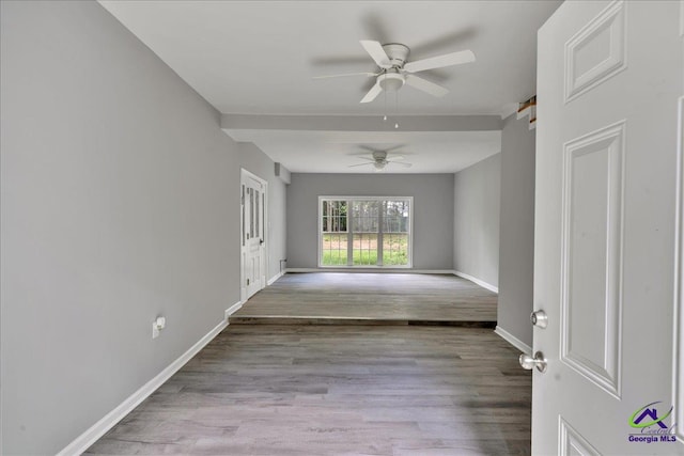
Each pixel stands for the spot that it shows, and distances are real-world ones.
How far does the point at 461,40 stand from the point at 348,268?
6.42 m

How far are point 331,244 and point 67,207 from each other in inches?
265

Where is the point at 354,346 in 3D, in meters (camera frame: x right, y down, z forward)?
(0.13, 1.21, 3.43)

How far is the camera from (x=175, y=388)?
255cm

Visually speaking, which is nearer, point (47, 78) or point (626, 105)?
point (626, 105)

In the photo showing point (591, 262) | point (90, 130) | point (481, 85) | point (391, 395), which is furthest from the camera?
point (481, 85)

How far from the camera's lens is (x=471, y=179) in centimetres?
696

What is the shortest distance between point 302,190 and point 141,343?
611 centimetres

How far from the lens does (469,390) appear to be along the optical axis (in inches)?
101

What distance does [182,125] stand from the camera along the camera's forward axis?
2.96m

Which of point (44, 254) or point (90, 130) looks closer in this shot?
point (44, 254)

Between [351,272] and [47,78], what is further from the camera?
[351,272]

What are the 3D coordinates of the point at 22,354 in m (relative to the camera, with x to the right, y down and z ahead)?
(-1.43, 0.56, 1.50)

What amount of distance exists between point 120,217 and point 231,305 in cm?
243

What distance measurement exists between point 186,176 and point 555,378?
3023mm

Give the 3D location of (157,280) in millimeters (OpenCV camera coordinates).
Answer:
(-1411, 401, 2572)

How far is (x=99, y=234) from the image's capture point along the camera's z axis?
195 cm

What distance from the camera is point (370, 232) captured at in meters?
8.32

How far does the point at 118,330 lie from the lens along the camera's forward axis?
6.97 ft

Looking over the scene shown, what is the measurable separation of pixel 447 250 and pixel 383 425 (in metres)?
6.57

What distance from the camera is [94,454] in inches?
71.6

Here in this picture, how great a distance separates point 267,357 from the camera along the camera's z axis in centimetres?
315

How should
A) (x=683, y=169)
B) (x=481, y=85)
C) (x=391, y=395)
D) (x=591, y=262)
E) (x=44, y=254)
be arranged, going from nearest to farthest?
(x=683, y=169) < (x=591, y=262) < (x=44, y=254) < (x=391, y=395) < (x=481, y=85)
